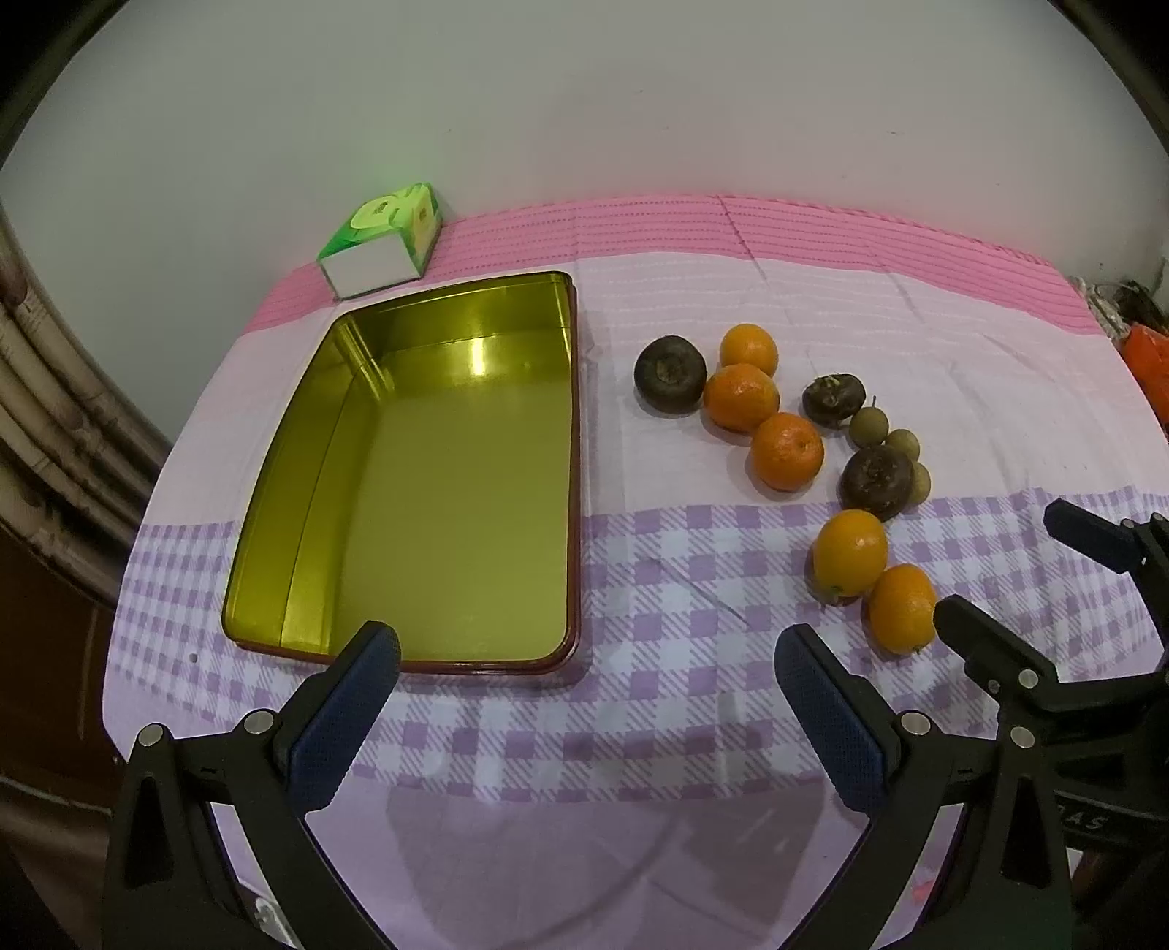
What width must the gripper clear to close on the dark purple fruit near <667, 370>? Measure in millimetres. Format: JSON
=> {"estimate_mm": 42}
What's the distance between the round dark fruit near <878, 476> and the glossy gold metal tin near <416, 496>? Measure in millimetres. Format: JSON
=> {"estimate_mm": 244}
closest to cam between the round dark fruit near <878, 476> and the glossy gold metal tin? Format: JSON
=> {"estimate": "round dark fruit"}
